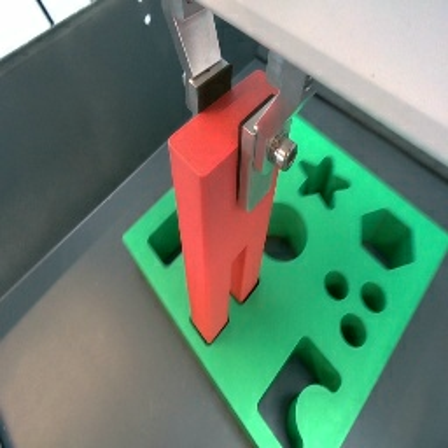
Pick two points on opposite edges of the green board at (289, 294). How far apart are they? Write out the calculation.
Physical size ≈ 24.0 cm
Opposite edges: (198, 356), (416, 210)
Size in the image = √((416 - 198)² + (356 - 210)²) = 262 px
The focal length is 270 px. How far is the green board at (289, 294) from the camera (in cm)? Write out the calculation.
Distance from the camera = focal length × physical size / size in the image = 270 × 24.0 / 262 = 24.7 cm
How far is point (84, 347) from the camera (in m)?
0.285
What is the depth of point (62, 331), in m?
0.292
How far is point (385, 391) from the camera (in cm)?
25.4
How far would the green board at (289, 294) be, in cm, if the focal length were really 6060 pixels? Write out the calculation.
Distance from the camera = focal length × physical size / size in the image = 6060 × 24.0 / 262 = 555.1 cm
